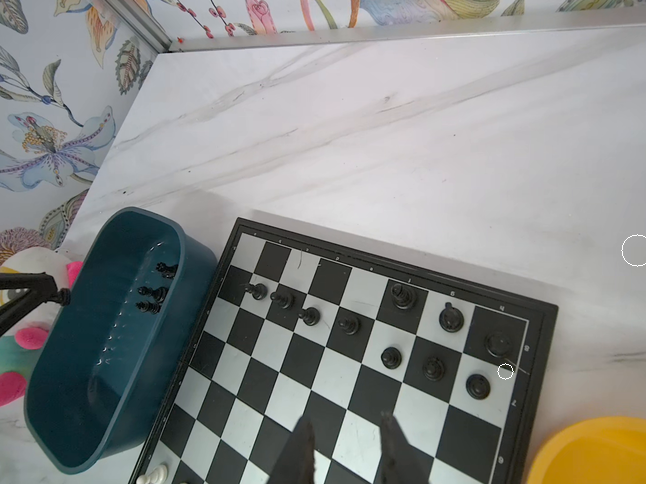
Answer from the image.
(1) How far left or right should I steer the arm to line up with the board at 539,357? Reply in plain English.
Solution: Approximately 135 mm right.
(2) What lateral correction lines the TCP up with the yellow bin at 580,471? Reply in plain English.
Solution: I'd say 154 mm right.
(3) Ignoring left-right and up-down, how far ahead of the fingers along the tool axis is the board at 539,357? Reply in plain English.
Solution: 93 mm ahead.
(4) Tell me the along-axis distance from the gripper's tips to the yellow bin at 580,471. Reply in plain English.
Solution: Roughly 53 mm.
